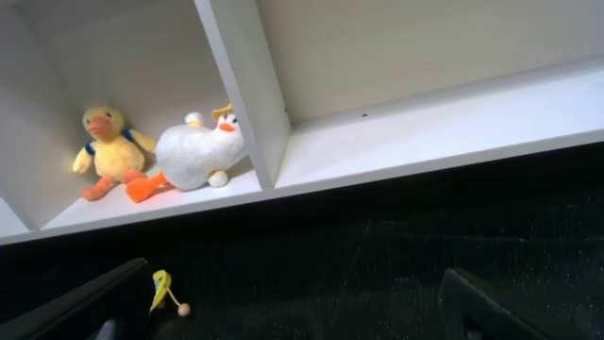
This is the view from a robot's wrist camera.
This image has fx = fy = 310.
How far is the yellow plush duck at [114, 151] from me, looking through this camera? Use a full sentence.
The camera's distance to the yellow plush duck at [114, 151] comes out to 43.1 centimeters.

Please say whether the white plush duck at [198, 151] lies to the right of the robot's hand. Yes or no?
No.

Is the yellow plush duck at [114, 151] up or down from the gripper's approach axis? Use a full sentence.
In the gripper frame, the vertical direction toward the yellow plush duck at [114, 151] is down.

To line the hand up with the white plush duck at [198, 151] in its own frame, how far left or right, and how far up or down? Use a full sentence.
In the tool frame, pointing the fingers straight at the white plush duck at [198, 151] calls for a shift of 11.7 centimeters left and 6.7 centimeters down.

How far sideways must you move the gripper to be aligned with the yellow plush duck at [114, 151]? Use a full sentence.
The left/right displacement of the yellow plush duck at [114, 151] relative to the tool tip is 26.7 centimeters left.

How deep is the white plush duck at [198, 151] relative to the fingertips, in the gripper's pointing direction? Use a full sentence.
Ignoring sideways offset, the white plush duck at [198, 151] is ahead of the fingertips along the gripper's axis by 23.6 centimeters.

